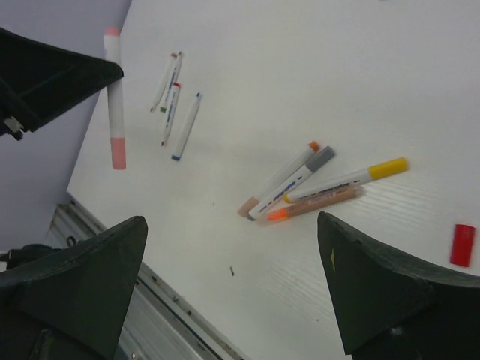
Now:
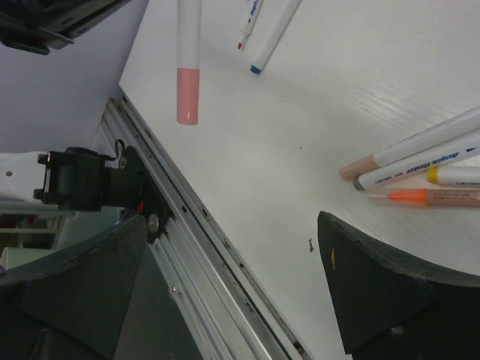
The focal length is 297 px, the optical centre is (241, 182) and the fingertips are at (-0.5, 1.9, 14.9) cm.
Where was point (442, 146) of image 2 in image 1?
[287, 179]
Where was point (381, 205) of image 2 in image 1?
[265, 226]
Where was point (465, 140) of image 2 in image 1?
[296, 173]
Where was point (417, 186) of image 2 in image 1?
[280, 207]
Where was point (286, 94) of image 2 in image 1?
[197, 171]
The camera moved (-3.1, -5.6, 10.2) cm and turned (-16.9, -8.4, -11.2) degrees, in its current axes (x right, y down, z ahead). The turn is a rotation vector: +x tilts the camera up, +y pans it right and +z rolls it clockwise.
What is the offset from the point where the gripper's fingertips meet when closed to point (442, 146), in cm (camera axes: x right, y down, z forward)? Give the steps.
In image 1: (287, 179)
Lens distortion: small
Corrected for the turn = (287, 179) rotated by (16.9, 8.4, 11.2) degrees = (345, 102)
Disparity in x = 345 - 442 = -97 px
Pixels from centre = 345 - 241 = 104 px
Depth = (focal length * move right - pixels from centre * move ahead) / disparity = (297 * (-3.1) - 104 * 10.2) / (-97) = (-920.7 - 1060.8) / (-97) = -1981.5 / (-97) = 20.4 cm
Right of the camera ~ 14.0 cm
Down from the camera ~ -2.5 cm
From the fingertips = (right, down, depth) - fingertips = (14.0, -2.5, 20.4) - (-0.5, 1.9, 14.9) = (14.5, -4.4, 5.5) cm
Between the fingers? no
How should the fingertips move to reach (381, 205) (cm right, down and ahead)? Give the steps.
In image 1: (265, 226)
Lens distortion: small
Corrected for the turn = (265, 226) rotated by (16.9, 8.4, 11.2) degrees = (309, 146)
Disparity in x = 309 - 381 = -72 px
Pixels from centre = 309 - 241 = 68 px
Depth = (focal length * move right - pixels from centre * move ahead) / disparity = (297 * (-3.1) - 68 * 10.2) / (-72) = (-920.7 - 693.6) / (-72) = -1614.3 / (-72) = 22.4 cm
Right of the camera = (x - centre x) * depth / focal length = (381 - 241) * 22.4 / 297 = 10.6 cm
Down from the camera = (y - centre y) * depth / focal length = (205 - 182) * 22.4 / 297 = 1.7 cm
From the fingertips = (right, down, depth) - fingertips = (10.6, 1.7, 22.4) - (-0.5, 1.9, 14.9) = (11.1, -0.2, 7.5) cm
Between the fingers? no
